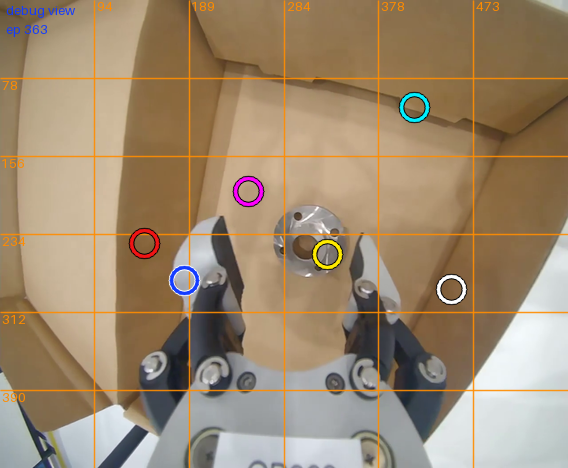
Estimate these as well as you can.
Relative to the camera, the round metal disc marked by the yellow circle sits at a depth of 160 mm.
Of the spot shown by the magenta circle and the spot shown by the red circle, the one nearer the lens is the spot shown by the red circle.
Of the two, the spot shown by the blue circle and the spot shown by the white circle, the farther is the spot shown by the white circle.
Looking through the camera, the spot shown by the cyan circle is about 136 mm away.
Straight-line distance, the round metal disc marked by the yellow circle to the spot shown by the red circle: 130 mm.
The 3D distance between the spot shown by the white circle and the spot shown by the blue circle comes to 165 mm.
